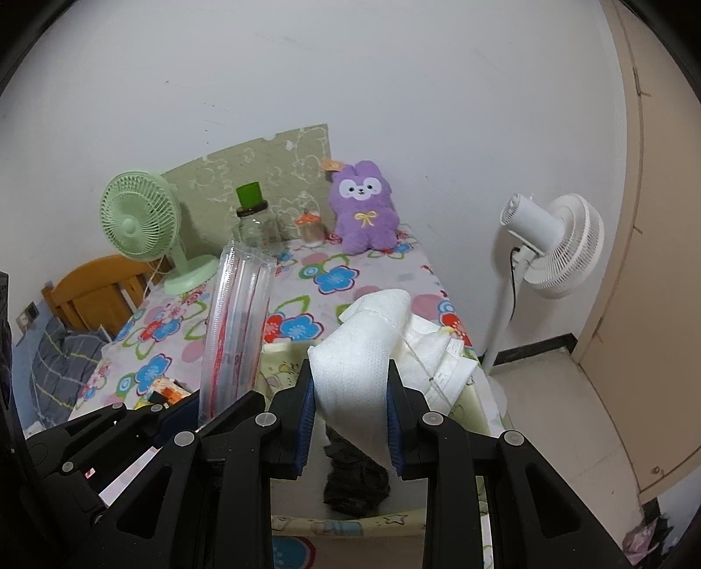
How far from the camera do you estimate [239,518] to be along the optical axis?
4.0 centimetres

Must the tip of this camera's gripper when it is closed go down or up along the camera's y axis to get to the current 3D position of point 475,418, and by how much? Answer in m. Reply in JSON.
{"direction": "down", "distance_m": 0.042}

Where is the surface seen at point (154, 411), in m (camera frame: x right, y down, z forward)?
(-0.096, 0.055, 0.100)

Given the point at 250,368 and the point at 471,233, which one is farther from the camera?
the point at 471,233

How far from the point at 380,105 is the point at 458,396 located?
2.053ft

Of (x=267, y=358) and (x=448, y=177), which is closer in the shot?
(x=267, y=358)

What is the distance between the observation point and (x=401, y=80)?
1.520 feet

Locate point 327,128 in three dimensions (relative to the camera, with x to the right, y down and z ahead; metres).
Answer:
(-0.049, -0.399, 0.534)

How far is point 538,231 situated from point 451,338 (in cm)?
56.2

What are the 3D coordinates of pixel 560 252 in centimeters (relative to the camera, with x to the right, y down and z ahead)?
(48.8, -10.9, 47.4)

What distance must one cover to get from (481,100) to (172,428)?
2.614 feet

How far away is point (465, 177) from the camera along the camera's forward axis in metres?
0.603

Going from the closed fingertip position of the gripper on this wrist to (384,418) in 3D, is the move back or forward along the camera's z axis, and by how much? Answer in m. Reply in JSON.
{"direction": "back", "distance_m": 0.024}

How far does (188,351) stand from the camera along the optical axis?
0.387m

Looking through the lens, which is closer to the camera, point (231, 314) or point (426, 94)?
point (231, 314)

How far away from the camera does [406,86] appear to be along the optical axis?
0.472m

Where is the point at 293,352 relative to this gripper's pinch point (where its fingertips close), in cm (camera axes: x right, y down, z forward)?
(-4.8, 0.9, 9.8)

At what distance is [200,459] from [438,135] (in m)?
0.709

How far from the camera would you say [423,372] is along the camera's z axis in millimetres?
124

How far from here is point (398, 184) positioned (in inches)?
24.35

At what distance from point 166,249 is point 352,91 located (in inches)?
21.59

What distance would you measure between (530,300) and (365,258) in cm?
75.9

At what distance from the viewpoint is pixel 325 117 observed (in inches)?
20.43

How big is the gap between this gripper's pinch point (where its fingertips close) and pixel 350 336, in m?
0.024

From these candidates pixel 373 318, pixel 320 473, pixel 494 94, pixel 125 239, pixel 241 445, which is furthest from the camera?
pixel 494 94

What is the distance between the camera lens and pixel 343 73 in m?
0.452

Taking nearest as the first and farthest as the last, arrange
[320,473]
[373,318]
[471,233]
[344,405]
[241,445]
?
[241,445] → [344,405] → [373,318] → [320,473] → [471,233]
